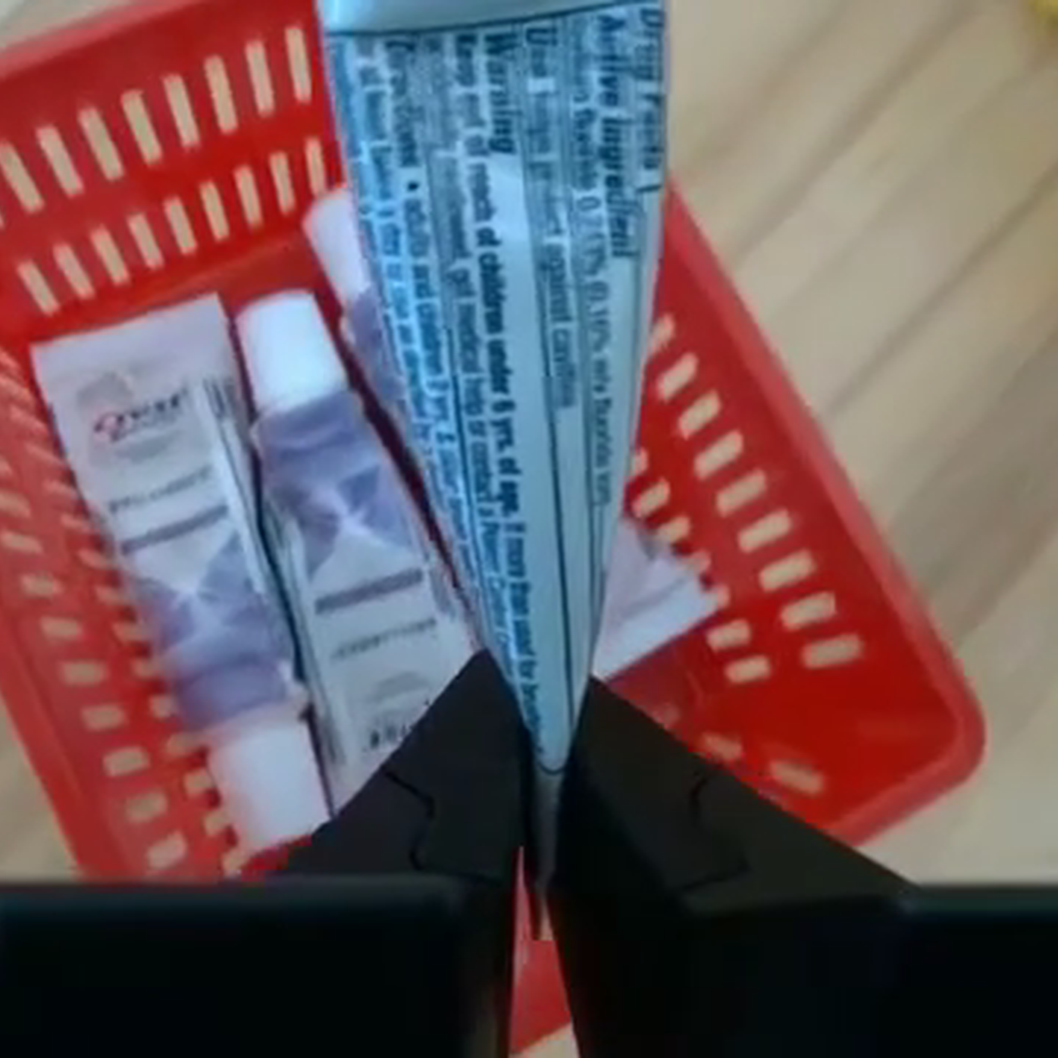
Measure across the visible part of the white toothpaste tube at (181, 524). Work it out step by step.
True size ≈ 9.7 cm
Edges: (125, 324), (273, 844)
Apparent size = √((273 - 125)² + (844 - 324)²) = 541 px
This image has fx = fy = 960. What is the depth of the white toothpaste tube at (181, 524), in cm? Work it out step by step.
Distance from the camera = focal length × true size / apparent size = 960 × 9.7 / 541 = 17.2 cm
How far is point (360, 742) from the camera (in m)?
0.16
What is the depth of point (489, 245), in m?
0.07
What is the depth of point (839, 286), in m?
0.20
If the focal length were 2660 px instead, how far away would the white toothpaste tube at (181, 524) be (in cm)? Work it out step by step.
Distance from the camera = focal length × true size / apparent size = 2660 × 9.7 / 541 = 47.7 cm
